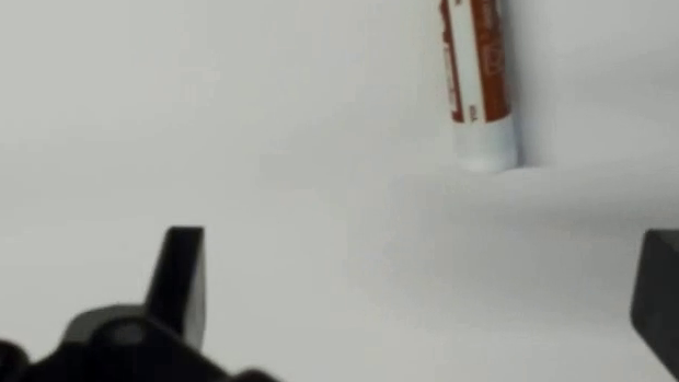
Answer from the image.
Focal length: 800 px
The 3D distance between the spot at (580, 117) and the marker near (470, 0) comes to 5.5 centimetres.
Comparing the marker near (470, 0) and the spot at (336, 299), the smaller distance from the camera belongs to the marker near (470, 0).
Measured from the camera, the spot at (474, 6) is 23.9 centimetres away.
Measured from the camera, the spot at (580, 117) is 26.2 centimetres away.
